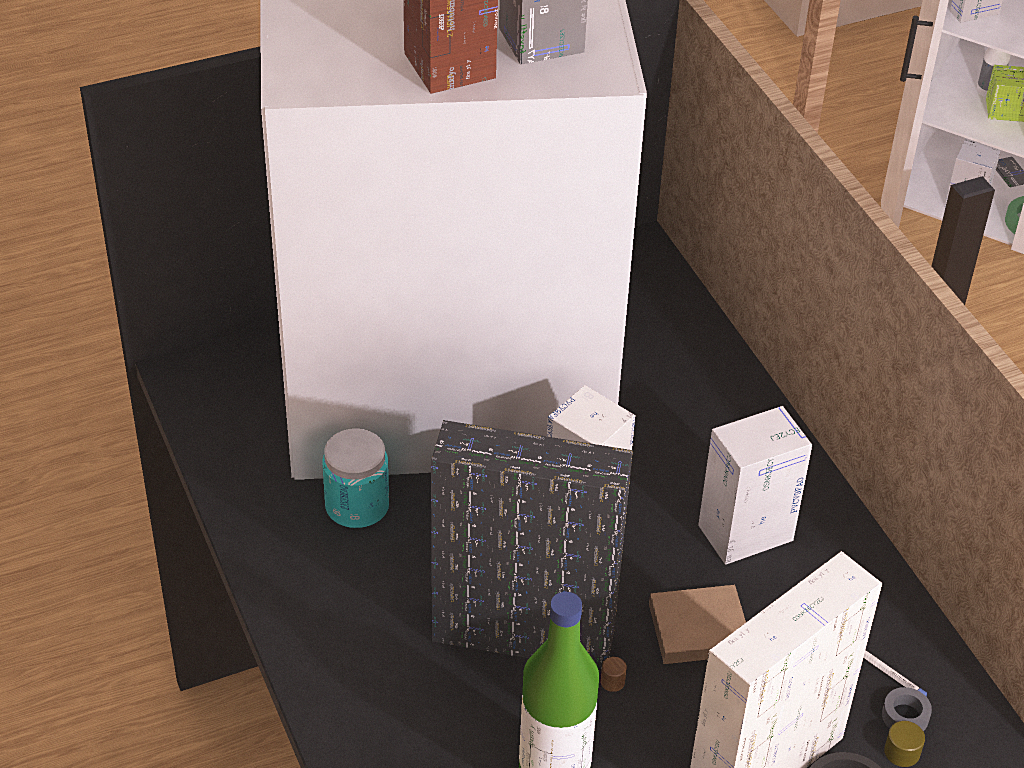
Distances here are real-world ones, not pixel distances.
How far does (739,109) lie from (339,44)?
57.3cm

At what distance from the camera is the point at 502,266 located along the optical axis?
2161 millimetres

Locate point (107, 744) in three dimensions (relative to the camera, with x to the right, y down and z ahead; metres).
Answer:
(-0.609, 0.543, 2.948)

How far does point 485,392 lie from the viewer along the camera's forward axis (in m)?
2.30

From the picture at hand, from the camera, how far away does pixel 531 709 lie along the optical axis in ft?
6.42

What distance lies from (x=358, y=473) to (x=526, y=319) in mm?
264

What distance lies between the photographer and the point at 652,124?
260.3 centimetres

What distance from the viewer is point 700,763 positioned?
2.00 meters

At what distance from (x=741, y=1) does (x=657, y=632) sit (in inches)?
96.25

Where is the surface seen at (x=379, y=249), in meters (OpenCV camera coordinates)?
(-0.144, -0.146, 2.126)

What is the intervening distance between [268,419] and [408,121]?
0.58 metres

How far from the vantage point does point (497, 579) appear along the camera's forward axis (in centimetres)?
211.1

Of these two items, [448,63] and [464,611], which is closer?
[448,63]

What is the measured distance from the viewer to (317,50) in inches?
80.71

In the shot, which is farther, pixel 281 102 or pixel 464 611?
pixel 464 611

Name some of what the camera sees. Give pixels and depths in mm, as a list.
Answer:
- jar (355, 478): 2262 mm

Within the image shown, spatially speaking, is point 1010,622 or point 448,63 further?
point 1010,622

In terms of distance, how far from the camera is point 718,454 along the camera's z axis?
222.7 cm
